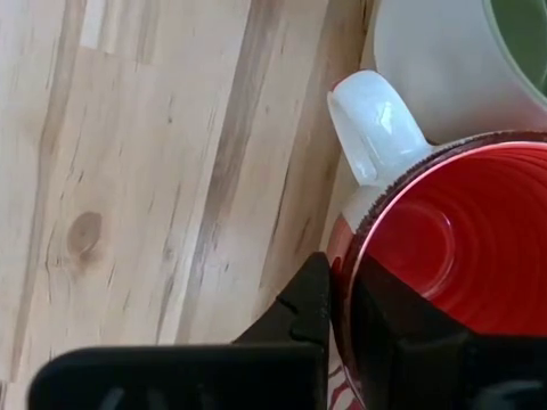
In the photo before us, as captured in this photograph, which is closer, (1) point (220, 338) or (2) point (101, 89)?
(2) point (101, 89)

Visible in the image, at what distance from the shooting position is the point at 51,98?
0.220m

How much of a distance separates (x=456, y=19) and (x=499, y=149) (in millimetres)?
43

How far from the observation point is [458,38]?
0.344 feet

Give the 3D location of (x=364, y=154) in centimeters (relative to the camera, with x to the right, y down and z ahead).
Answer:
(2.5, -1.4, 10.1)

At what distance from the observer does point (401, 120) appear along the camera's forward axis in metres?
0.098

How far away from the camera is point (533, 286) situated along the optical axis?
0.114m

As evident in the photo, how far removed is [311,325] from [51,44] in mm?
230

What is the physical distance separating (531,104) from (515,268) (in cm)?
5.5

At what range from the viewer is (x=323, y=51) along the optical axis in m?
0.224

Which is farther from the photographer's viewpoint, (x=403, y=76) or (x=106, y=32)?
(x=106, y=32)

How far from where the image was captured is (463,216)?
132 mm

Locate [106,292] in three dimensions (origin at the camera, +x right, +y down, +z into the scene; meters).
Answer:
(-0.102, 0.054, 0.236)

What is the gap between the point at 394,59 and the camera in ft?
0.459

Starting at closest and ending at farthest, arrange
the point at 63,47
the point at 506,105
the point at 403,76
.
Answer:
the point at 506,105 → the point at 403,76 → the point at 63,47

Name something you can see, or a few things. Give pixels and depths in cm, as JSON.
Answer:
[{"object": "curved white handle", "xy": [376, 126], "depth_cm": 9.9}]

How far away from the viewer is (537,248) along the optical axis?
11.3cm

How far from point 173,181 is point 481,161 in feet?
0.568
